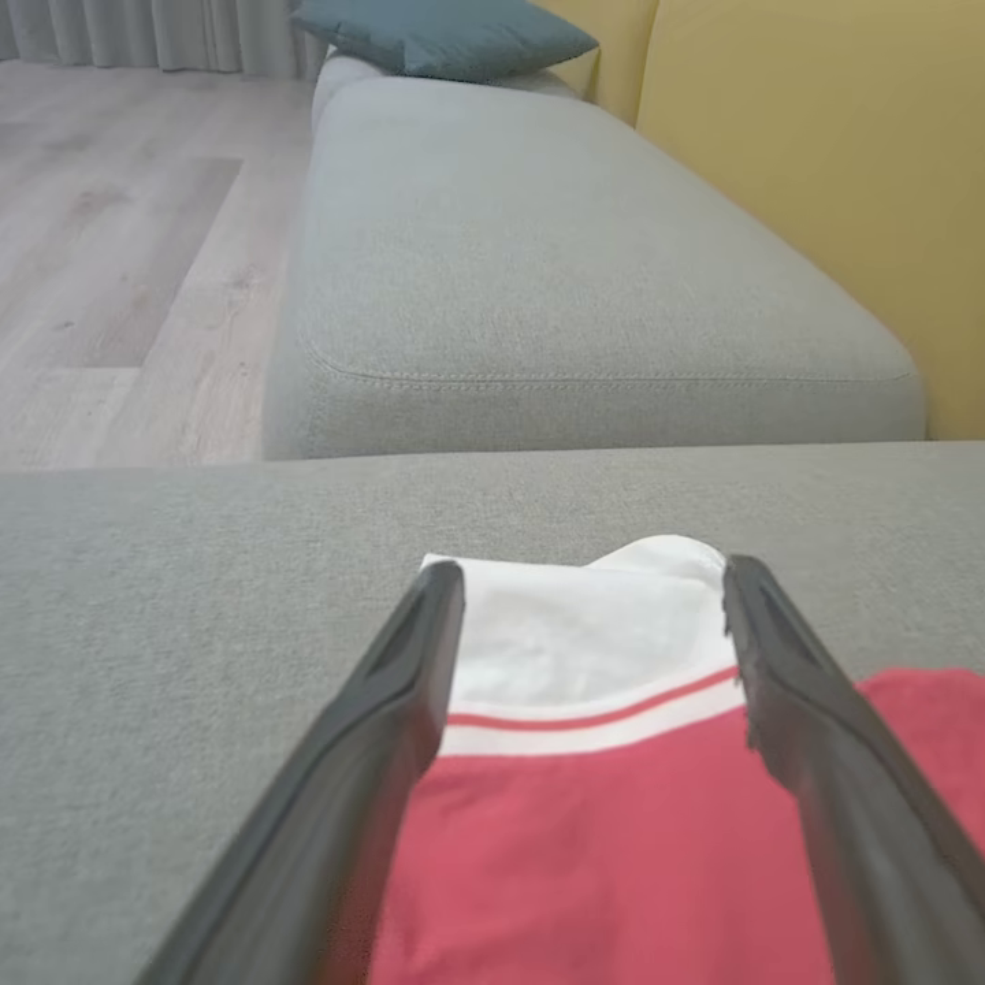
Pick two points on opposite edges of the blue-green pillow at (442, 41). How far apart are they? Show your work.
Actual size ≈ 56.0 cm
Edges: (329, 41), (597, 41)
Size in the image = 597 − 329 = 268 px
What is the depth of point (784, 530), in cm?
31.0
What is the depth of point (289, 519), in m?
0.283
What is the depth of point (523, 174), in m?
0.763
